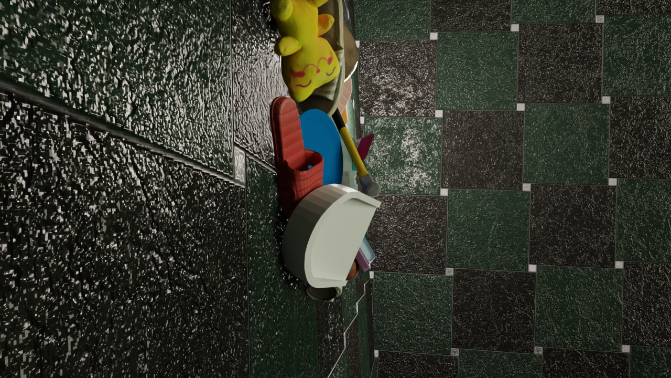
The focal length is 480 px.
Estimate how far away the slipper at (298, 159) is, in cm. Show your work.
Edges: (276, 97), (289, 217)
Actual span parallel to the image plane ≈ 21.1 cm
Span in pixels = √((289 − 276)² + (217 − 97)²) = 121 px
Distance from the camera = focal length × actual span ÷ span in pixels = 480 × 21.1 ÷ 121 = 83.7 cm
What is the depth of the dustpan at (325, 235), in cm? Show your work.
Edges: (346, 186), (304, 281)
Actual span parallel to the image plane ≈ 19.4 cm
Span in pixels = √((346 − 304)² + (281 − 186)²) = 104 px
Distance from the camera = focal length × actual span ÷ span in pixels = 480 × 19.4 ÷ 104 = 89.5 cm
